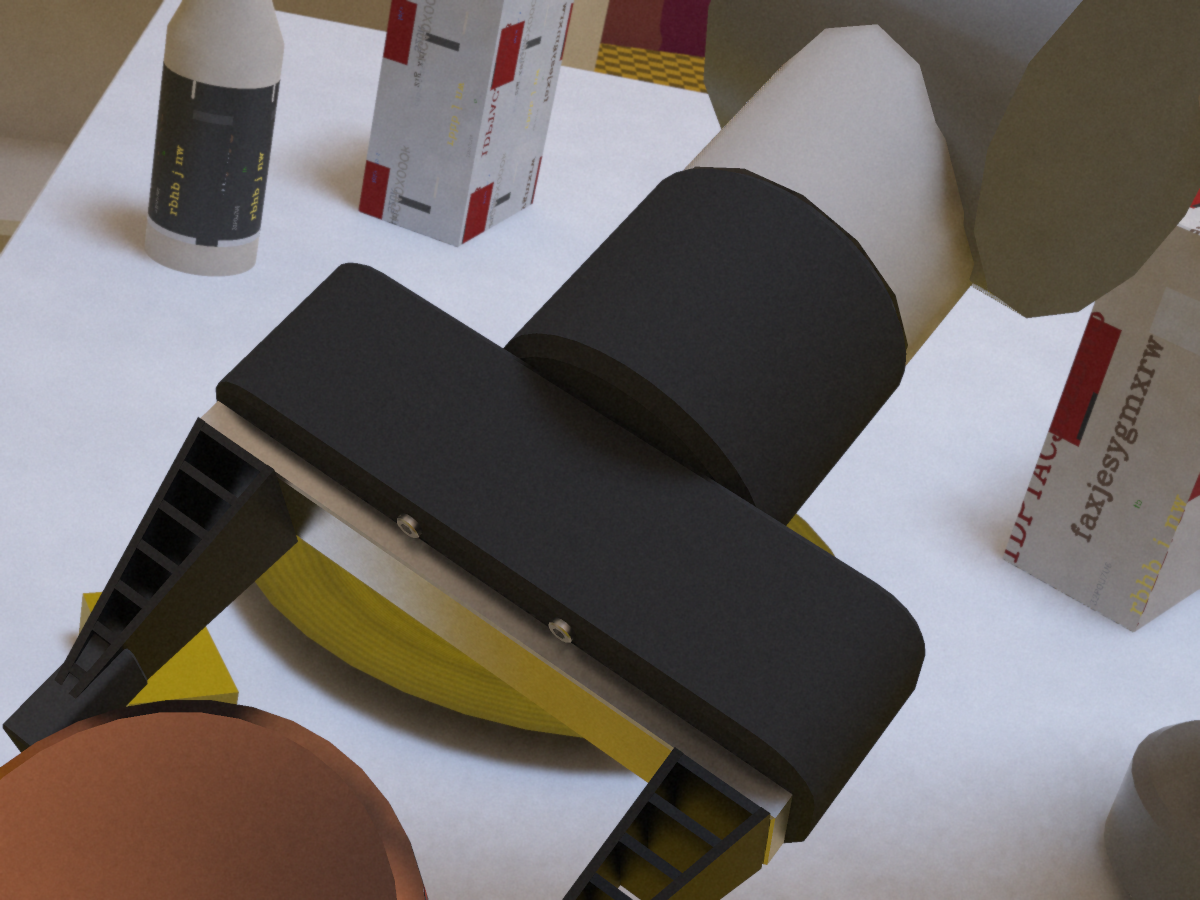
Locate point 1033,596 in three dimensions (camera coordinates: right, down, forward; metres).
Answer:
(0.175, 0.059, 0.745)

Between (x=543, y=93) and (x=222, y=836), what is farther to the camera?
(x=543, y=93)

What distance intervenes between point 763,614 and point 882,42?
12.4 centimetres

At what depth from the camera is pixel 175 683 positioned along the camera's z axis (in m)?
0.549

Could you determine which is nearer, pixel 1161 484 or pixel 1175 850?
pixel 1175 850

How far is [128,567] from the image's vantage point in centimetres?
32.7

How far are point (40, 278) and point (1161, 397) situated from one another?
1.566 feet

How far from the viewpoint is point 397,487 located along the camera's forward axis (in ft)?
1.057

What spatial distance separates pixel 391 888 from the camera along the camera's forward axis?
0.286m

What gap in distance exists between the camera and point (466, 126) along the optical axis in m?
0.919

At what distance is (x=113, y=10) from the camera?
1909 millimetres

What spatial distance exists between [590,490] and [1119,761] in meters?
0.391

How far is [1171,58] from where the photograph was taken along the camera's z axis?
0.366m

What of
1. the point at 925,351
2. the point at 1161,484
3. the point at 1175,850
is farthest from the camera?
the point at 925,351

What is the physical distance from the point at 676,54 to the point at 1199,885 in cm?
357.9

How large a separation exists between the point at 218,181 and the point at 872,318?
1.793 feet

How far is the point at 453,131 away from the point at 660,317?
0.619m

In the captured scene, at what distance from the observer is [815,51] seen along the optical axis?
1.213 feet

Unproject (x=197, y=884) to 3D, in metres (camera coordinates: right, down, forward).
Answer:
(-0.063, 0.068, 0.287)

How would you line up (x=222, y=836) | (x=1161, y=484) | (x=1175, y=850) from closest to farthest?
(x=222, y=836), (x=1175, y=850), (x=1161, y=484)

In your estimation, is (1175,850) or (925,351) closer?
(1175,850)

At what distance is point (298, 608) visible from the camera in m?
0.602

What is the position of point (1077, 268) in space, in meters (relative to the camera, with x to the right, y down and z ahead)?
(0.099, -0.038, 0.383)
